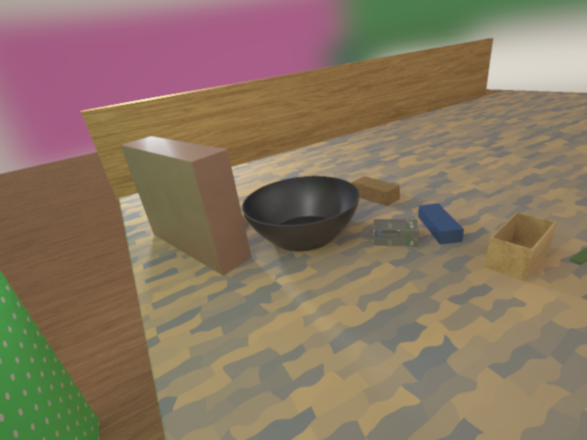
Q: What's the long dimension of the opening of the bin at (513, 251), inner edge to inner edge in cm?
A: 7.2 cm
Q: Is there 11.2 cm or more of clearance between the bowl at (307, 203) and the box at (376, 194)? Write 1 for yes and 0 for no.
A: 0
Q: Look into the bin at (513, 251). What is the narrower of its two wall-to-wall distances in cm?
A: 3.8 cm
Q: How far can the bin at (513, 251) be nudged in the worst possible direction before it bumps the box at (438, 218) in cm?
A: 4.3 cm
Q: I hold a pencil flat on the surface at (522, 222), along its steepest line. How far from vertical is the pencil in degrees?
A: 0°
